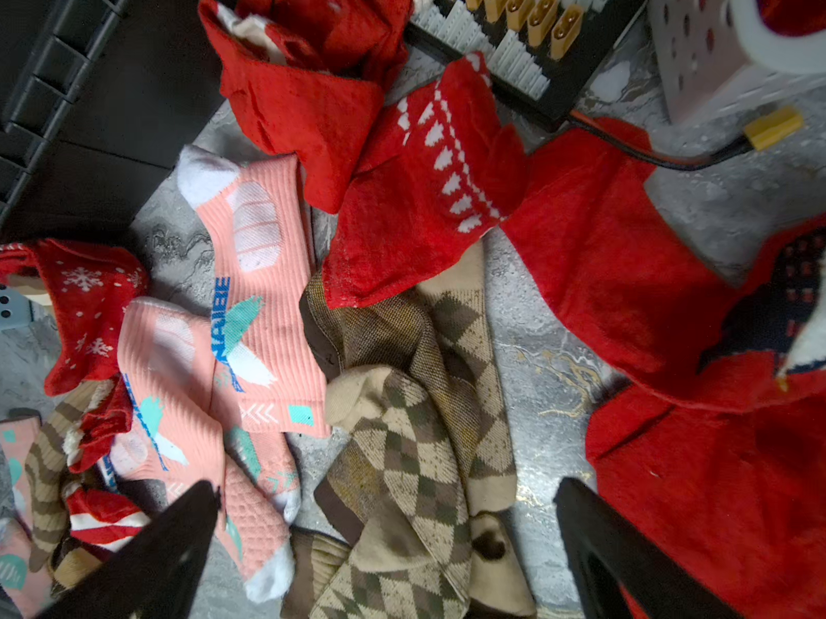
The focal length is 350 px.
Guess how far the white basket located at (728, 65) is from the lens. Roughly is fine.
About 12 cm
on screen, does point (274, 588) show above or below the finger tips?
Below
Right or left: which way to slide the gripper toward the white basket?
Right
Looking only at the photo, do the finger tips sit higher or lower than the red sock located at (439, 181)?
Lower
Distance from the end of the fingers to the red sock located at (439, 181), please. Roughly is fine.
About 16 cm
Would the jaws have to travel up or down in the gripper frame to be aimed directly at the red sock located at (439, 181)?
Up
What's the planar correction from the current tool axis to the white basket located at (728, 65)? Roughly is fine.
Right 11 cm, then up 10 cm
